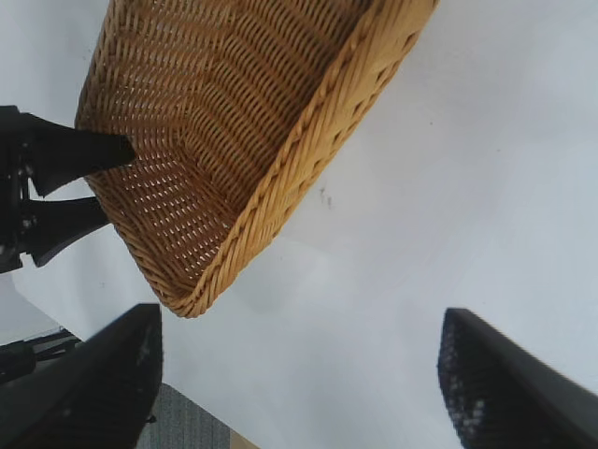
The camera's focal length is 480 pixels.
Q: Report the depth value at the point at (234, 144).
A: 352mm
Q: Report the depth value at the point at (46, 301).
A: 625mm
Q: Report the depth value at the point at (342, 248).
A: 321mm
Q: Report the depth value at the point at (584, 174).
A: 232mm
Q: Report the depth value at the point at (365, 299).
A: 315mm
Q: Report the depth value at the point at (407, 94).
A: 281mm
